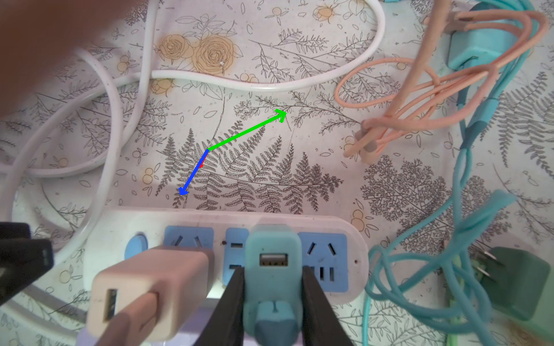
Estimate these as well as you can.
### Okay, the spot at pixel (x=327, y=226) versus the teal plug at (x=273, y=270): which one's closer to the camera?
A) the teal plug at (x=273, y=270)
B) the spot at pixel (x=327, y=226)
A

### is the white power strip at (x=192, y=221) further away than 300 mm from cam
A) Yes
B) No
B

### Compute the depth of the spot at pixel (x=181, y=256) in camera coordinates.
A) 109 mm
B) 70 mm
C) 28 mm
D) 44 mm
A

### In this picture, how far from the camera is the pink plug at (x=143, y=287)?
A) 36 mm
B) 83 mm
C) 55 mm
B

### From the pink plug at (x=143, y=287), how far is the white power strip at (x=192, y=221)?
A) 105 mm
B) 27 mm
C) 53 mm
C

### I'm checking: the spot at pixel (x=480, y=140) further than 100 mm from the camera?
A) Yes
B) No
A

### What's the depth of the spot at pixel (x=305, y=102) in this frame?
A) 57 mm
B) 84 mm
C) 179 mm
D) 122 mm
C

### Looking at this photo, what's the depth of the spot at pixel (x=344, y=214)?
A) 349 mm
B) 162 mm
B

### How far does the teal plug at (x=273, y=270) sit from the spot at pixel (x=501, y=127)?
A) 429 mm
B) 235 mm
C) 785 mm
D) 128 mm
B

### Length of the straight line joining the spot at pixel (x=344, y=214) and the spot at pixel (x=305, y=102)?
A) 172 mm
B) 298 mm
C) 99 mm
C

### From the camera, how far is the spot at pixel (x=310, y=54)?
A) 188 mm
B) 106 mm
A

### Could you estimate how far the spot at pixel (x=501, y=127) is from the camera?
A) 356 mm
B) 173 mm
B

